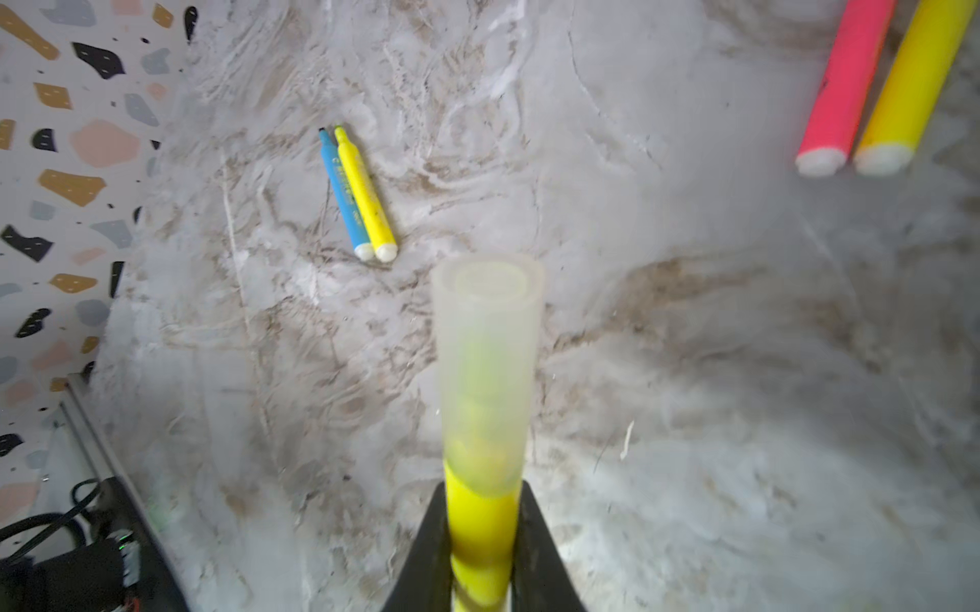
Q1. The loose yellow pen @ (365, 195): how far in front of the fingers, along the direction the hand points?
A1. 0.194 m.

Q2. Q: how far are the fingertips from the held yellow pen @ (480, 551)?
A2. 0.027 m.

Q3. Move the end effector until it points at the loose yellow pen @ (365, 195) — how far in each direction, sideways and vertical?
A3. 0.082 m to the left / 0.040 m up.

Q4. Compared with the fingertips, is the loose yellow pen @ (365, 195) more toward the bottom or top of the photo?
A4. Top.

